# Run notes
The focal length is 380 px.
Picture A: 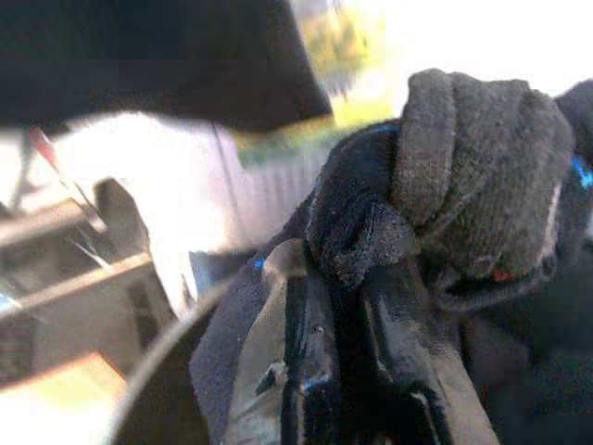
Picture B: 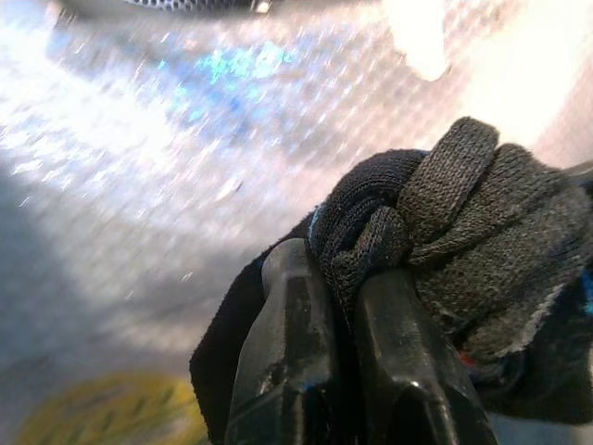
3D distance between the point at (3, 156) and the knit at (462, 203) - 148 millimetres
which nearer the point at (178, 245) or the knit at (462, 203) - the knit at (462, 203)
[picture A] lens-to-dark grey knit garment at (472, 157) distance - 83 millimetres
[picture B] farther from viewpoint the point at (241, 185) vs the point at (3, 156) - the point at (241, 185)
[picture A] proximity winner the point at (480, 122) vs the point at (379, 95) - the point at (480, 122)
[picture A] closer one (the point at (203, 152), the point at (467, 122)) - the point at (467, 122)
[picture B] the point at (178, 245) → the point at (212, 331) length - 63 millimetres
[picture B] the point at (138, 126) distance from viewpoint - 149 millimetres
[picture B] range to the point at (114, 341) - 171 millimetres
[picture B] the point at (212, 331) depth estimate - 113 millimetres
